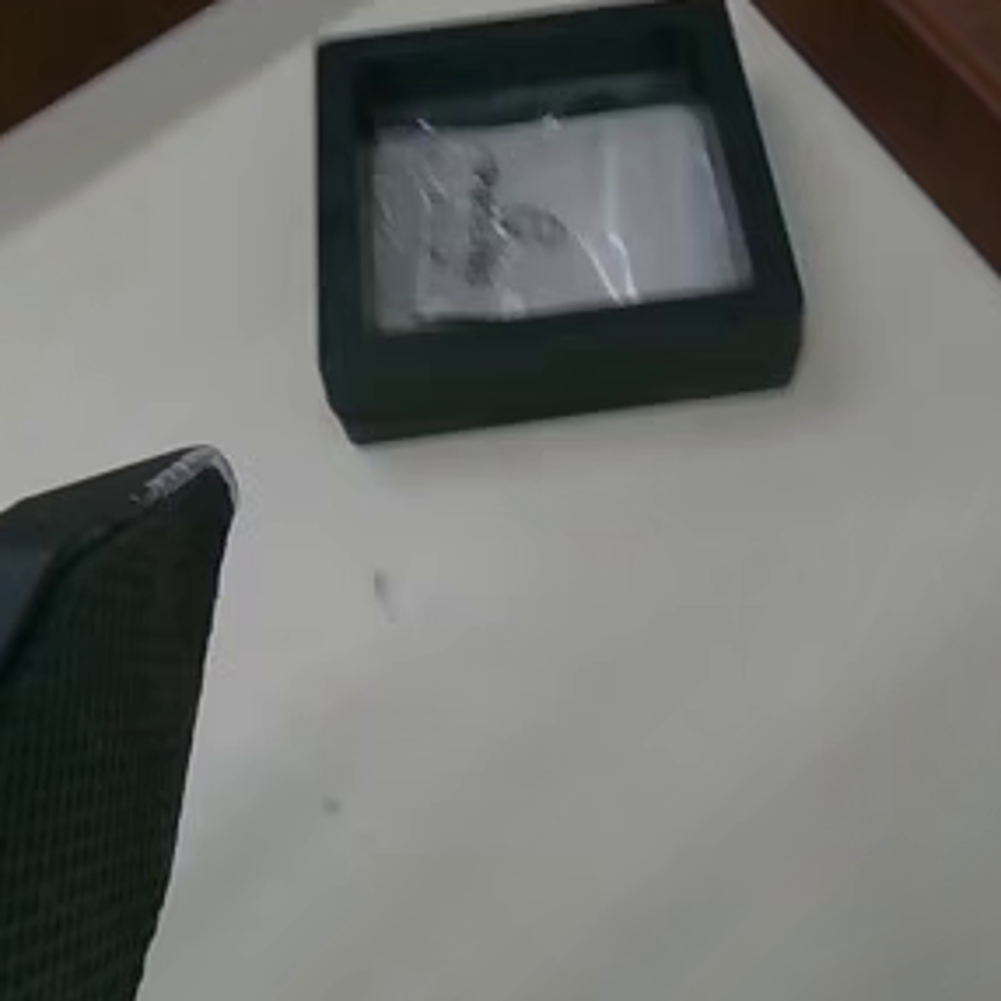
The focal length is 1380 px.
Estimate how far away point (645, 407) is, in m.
0.20
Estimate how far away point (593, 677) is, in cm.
17.3
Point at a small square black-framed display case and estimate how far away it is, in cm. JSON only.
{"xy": [425, 110], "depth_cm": 22.1}
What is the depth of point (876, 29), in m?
0.21
